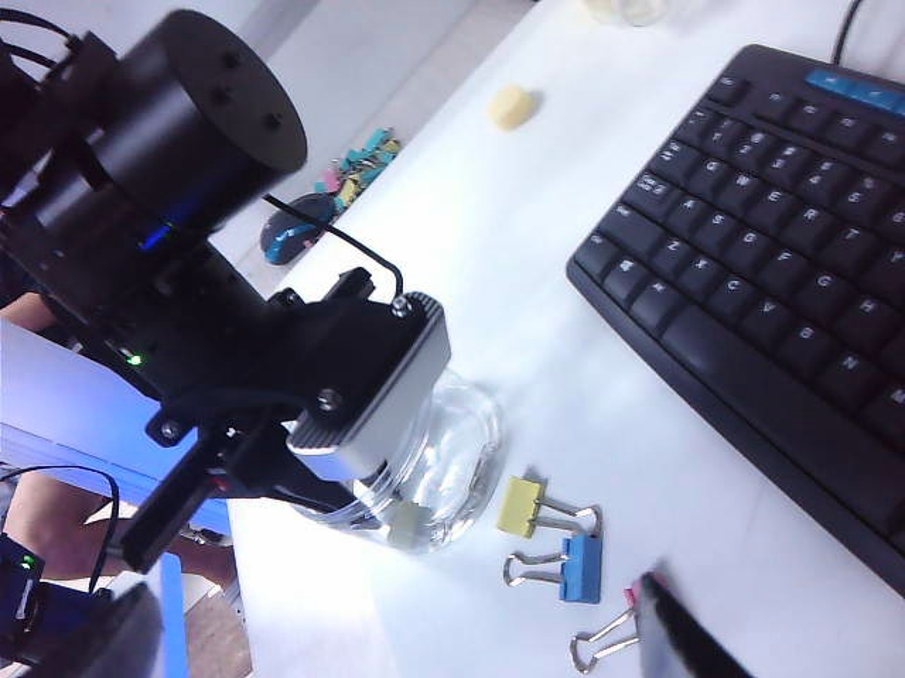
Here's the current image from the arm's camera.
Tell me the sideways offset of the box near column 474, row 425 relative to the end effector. Should be 12 mm to the right.
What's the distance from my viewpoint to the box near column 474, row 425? The camera is 355 mm from the box near column 474, row 425.
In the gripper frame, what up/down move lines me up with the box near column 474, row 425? In the tool frame, the vertical correction needed to align with the box near column 474, row 425 is 146 mm down.
